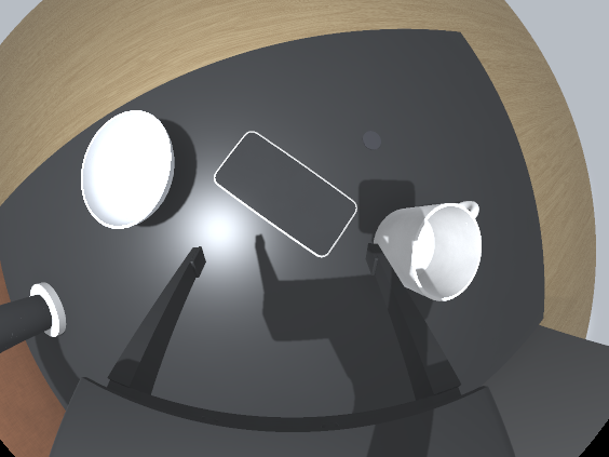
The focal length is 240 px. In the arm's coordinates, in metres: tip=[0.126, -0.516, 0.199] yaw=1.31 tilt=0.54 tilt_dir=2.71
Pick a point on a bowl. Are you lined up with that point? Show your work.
Bowl: pixel (127, 170)
Where the gripper would land: (280, 240)
Gap right in the image ≈ -0.187 m
Gap up in the image ≈ 0.085 m
Image right, in the arm's axes = (cos(yaw), sin(yaw)) = (cos(1.31), sin(1.31)) = (0.258, 0.966)
Image up, in the arm's axes = (-sin(yaw), cos(yaw)) = (-0.966, 0.258)
Move = gap right × image right + gap up × image up = -0.187 × (0.258, 0.966) + 0.085 × (-0.966, 0.258) = (-0.130, -0.159) m
Target = tip + move = (0.126, -0.516) + (-0.130, -0.159) = (-0.004, -0.675) m
Distance to move = √((-0.130)² + (-0.159)²) = 0.205 m
Lined up (within 0.02 m)? 0.205 ≥ 0.02, so no
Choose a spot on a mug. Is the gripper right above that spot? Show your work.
Mug: pixel (436, 247)
Where the gripper would land: (280, 240)
Gap right in the image ≈ 0.192 m
Gap up in the image ≈ -0.021 m
Image right, in the arm's axes = (cos(yaw), sin(yaw)) = (cos(1.31), sin(1.31)) = (0.258, 0.966)
Image up, in the arm's axes = (-sin(yaw), cos(yaw)) = (-0.966, 0.258)
Move = gap right × image right + gap up × image up = 0.192 × (0.258, 0.966) + (-0.021) × (-0.966, 0.258) = (0.070, 0.180) m
Target = tip + move = (0.126, -0.516) + (0.070, 0.180) = (0.196, -0.336) m
Distance to move = √(0.070² + 0.180²) = 0.193 m
Lined up (within 0.02 m)? 0.193 ≥ 0.02, so no
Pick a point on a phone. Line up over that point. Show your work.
Phone: pixel (285, 193)
Where the gripper would land: (280, 240)
Gap right in the image ≈ 0.007 m
Gap up in the image ≈ 0.048 m
Image right, in the arm's axes = (cos(yaw), sin(yaw)) = (cos(1.31), sin(1.31)) = (0.258, 0.966)
Image up, in the arm's axes = (-sin(yaw), cos(yaw)) = (-0.966, 0.258)
Move = gap right × image right + gap up × image up = 0.007 × (0.258, 0.966) + 0.048 × (-0.966, 0.258) = (-0.045, 0.019) m
Target = tip + move = (0.126, -0.516) + (-0.045, 0.019) = (0.081, -0.497) m
Distance to move = √((-0.045)² + 0.019²) = 0.049 m
Lined up before moving (within 0.02 m)? 0.049 ≥ 0.02, so no
